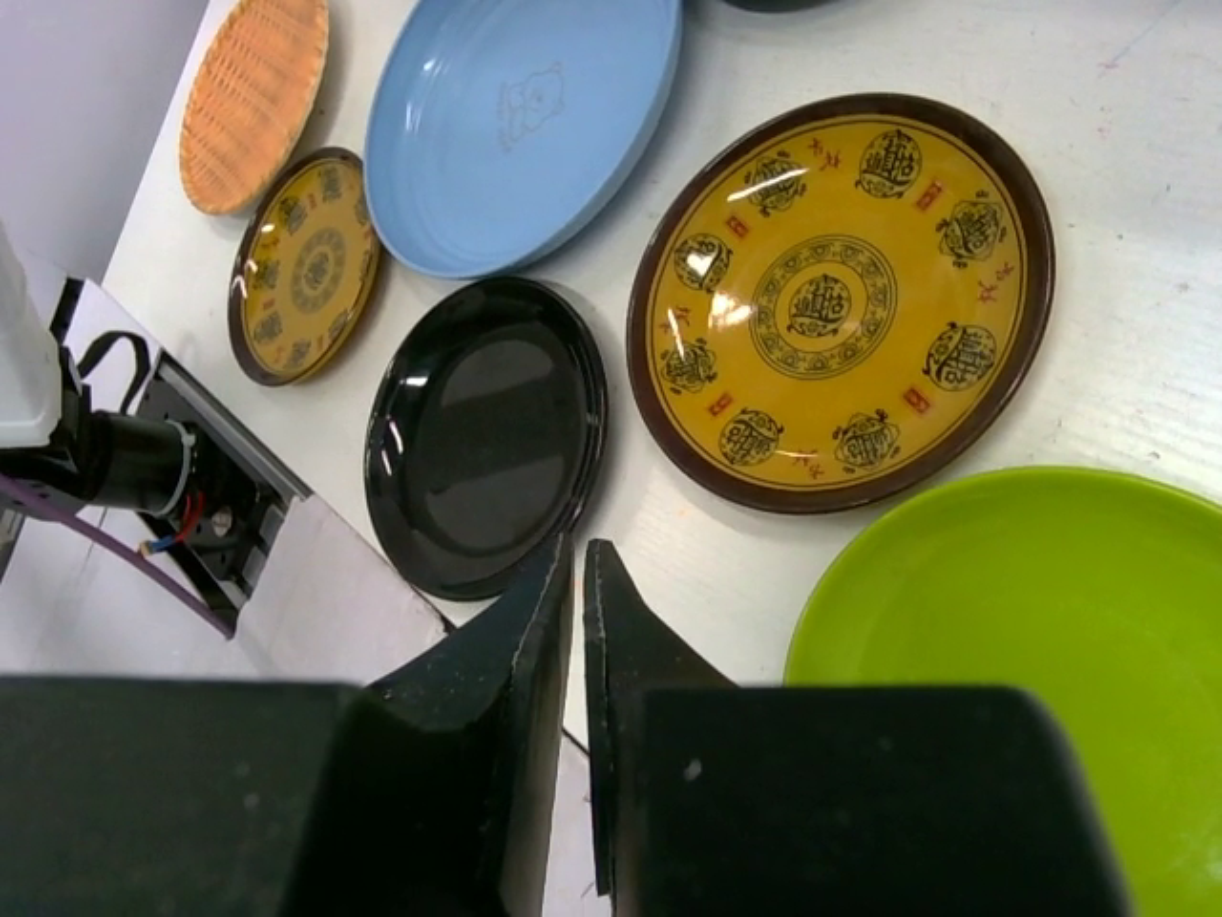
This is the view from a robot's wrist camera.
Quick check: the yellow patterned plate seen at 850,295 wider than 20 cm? No
